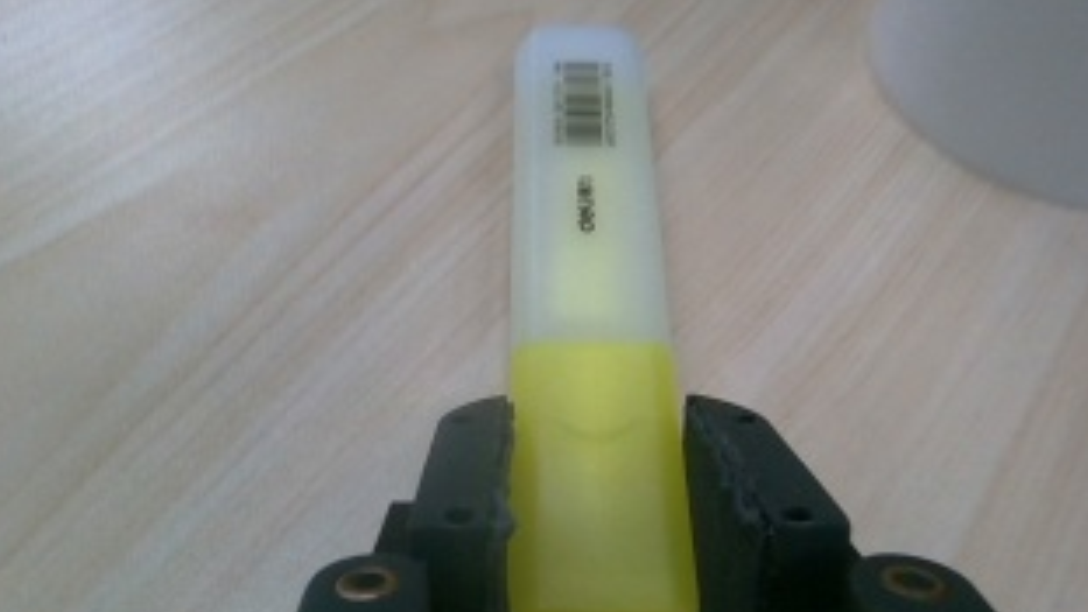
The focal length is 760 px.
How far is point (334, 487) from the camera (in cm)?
11.9
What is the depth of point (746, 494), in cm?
7.9
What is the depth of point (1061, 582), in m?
0.118
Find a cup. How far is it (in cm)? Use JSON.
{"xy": [1061, 82], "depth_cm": 13.8}
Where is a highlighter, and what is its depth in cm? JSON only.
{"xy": [589, 257], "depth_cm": 11.2}
